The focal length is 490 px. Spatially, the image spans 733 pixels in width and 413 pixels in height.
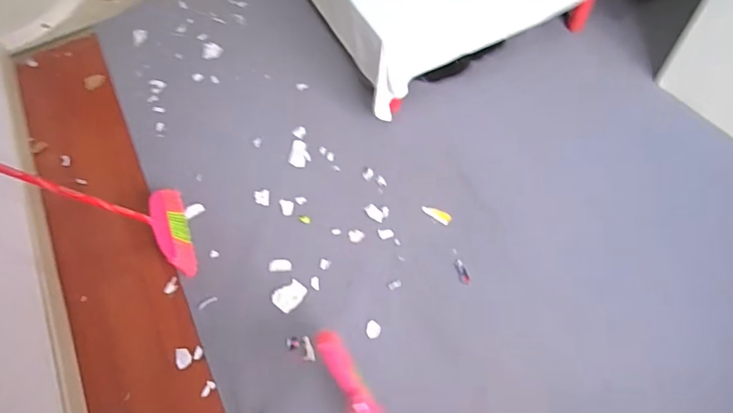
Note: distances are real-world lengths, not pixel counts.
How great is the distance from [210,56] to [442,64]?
1.06 m

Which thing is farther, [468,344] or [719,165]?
[719,165]

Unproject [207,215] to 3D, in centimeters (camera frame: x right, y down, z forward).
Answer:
(-57.0, 3.1, 176.5)

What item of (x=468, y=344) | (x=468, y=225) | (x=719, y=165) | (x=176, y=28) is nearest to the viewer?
(x=468, y=344)

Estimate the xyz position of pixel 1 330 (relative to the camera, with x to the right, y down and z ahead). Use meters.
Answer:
(-1.000, 0.340, 1.351)

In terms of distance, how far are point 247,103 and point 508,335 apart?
1.36 m

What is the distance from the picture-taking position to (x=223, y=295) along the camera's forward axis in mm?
1605

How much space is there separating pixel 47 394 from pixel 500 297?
1374 mm

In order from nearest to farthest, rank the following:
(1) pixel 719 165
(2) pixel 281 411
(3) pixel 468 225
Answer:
(2) pixel 281 411, (3) pixel 468 225, (1) pixel 719 165

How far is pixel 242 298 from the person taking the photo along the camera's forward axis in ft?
5.24

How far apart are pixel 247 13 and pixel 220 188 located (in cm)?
98.9

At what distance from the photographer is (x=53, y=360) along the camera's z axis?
4.679 feet

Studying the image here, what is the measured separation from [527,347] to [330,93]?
1217 millimetres

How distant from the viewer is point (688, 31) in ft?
5.78

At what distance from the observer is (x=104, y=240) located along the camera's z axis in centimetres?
176.4

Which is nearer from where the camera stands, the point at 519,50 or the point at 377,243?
the point at 377,243

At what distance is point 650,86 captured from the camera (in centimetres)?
206.0

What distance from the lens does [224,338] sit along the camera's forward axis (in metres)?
1.53

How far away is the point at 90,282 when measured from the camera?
166.3cm

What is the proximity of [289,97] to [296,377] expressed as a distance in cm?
112.6

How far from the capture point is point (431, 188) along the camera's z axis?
71.40 inches

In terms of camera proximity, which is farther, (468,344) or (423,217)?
(423,217)

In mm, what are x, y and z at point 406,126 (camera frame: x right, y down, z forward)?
(155, -312, 1934)
